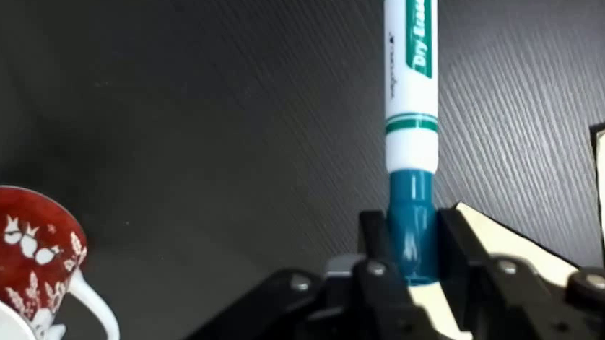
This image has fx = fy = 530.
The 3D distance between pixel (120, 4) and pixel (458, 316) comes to twenty-five centimetres.
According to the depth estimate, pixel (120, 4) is thirty centimetres from the camera.
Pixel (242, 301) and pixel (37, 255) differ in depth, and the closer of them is pixel (242, 301).
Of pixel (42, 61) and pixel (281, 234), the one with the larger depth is pixel (281, 234).
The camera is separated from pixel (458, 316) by fourteen centimetres.
